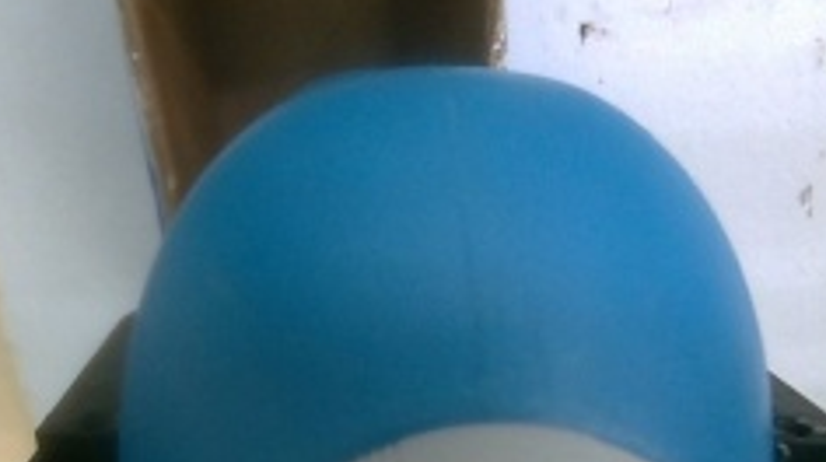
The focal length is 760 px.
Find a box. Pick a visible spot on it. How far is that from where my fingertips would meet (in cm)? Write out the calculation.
Where the fingertips would meet: pixel (394, 379), depth: about 11.4 cm
Box: pixel (232, 19), depth: about 34.9 cm
Ahead = object depth - fingertip depth = 34.9 - 11.4 = 23.5 cm
Right of the fingertips: about -5.4 cm
Down from the fingertips: about -15.1 cm
Straight-line distance = sqrt(ahead^2 + right^2 + down^2) = sqrt(23.5^2 + (-5.4)^2 + (-15.1)^2) = 28.5 cm
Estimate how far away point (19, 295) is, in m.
0.394
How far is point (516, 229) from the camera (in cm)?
7.8
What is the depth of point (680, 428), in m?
0.079
